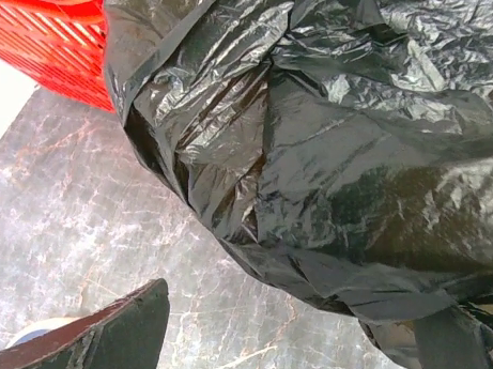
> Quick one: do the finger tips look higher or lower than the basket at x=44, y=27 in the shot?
lower
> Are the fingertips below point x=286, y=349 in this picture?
no
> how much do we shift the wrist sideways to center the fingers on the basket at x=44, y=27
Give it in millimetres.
136 left
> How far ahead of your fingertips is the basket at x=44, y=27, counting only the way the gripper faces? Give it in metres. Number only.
0.156
